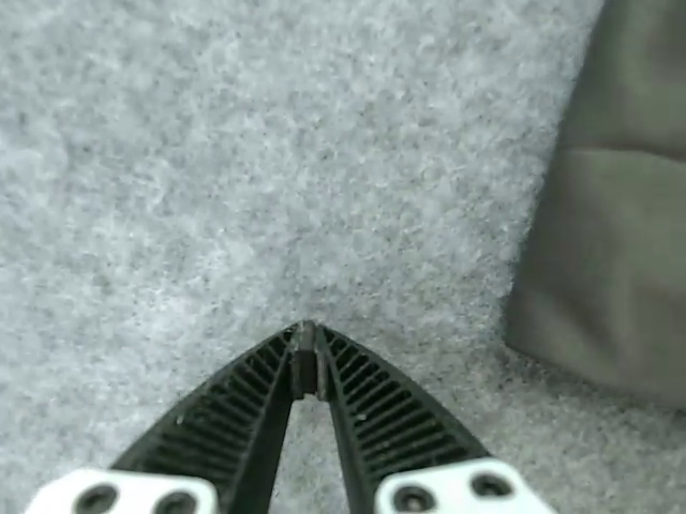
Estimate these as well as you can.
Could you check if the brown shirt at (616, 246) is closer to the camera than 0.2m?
yes
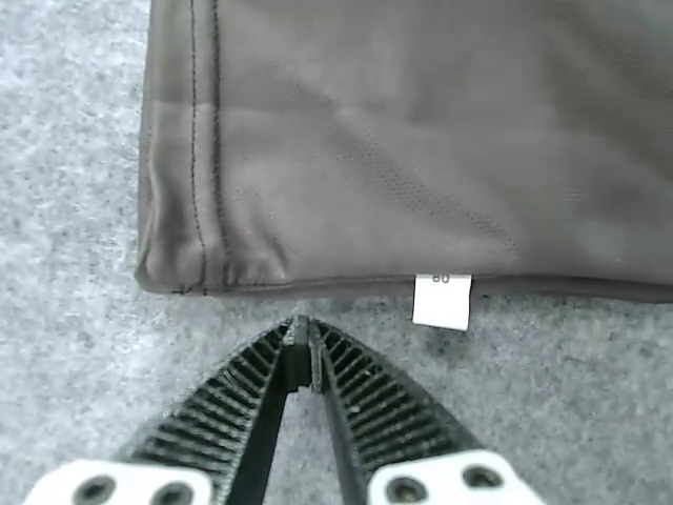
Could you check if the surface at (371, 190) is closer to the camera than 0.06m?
no
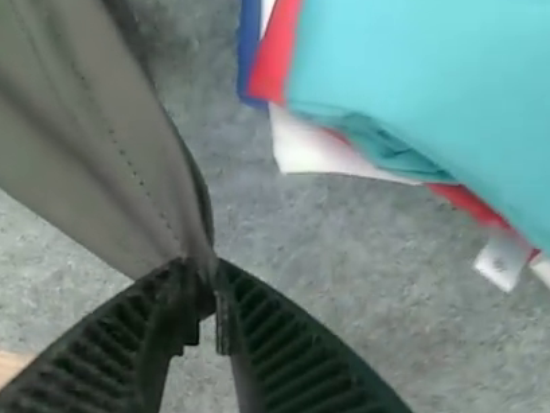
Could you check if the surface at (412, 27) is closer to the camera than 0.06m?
no
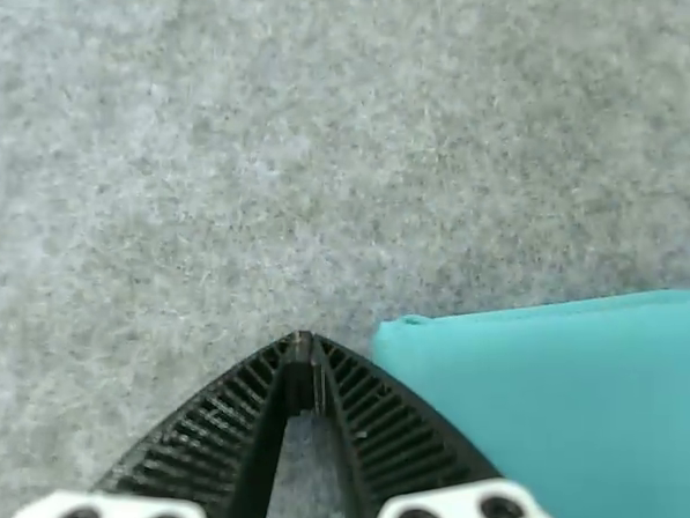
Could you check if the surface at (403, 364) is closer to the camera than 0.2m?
yes
